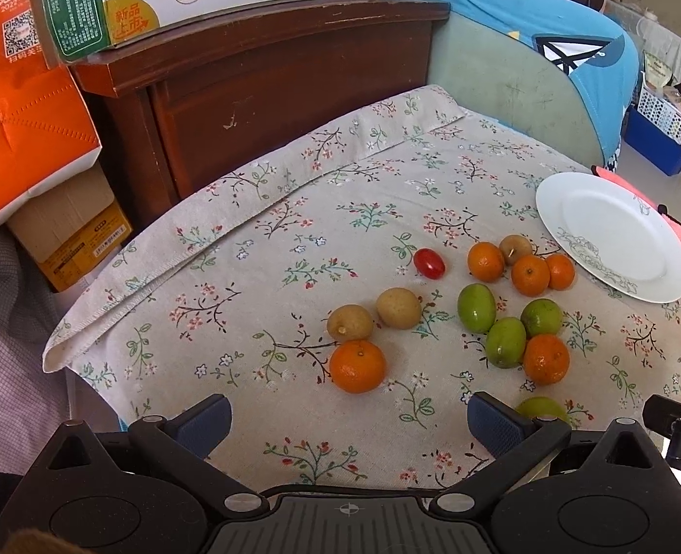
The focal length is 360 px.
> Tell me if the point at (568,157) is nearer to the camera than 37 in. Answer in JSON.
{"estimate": true}
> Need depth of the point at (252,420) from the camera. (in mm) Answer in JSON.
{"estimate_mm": 207}
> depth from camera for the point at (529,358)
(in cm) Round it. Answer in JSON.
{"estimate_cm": 21}
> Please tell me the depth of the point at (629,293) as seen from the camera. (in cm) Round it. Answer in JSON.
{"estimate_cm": 25}
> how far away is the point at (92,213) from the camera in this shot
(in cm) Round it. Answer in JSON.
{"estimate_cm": 35}
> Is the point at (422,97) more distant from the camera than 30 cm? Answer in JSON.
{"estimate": true}
